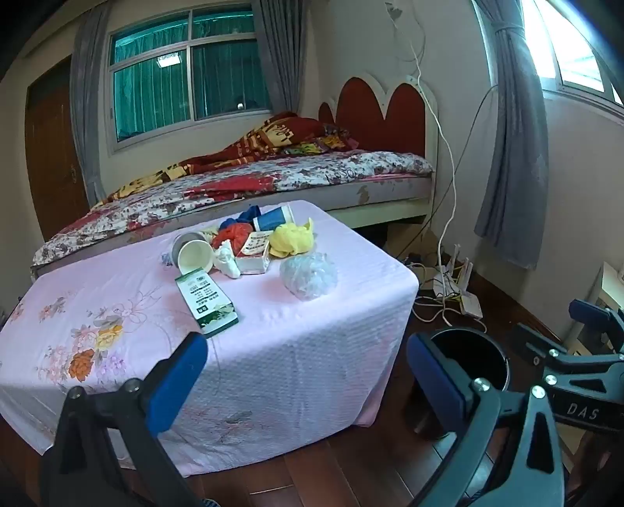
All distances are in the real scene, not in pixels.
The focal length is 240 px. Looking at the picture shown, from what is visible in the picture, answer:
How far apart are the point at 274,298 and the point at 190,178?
3.647ft

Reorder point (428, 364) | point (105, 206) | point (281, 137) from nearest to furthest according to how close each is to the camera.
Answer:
point (428, 364), point (105, 206), point (281, 137)

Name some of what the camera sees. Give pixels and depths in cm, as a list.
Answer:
- pink-clothed table [116,312]: 33.7 cm

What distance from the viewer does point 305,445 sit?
49.3 cm

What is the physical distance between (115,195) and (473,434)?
1.745m

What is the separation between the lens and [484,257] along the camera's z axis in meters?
0.879

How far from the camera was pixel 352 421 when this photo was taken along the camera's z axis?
460mm

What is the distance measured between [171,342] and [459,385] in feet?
1.089

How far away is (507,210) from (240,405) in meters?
0.930

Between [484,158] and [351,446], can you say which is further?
[484,158]

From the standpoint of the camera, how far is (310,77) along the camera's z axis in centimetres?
179.4

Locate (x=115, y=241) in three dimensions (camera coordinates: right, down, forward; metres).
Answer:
(-0.672, -0.086, 0.639)

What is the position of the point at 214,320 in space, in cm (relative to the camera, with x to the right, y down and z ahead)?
(-11.6, 6.9, 28.2)

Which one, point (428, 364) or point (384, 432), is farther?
point (384, 432)

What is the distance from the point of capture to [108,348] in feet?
0.856

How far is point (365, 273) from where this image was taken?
381 millimetres

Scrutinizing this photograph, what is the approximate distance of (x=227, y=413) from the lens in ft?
1.077

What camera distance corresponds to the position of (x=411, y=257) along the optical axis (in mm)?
1153
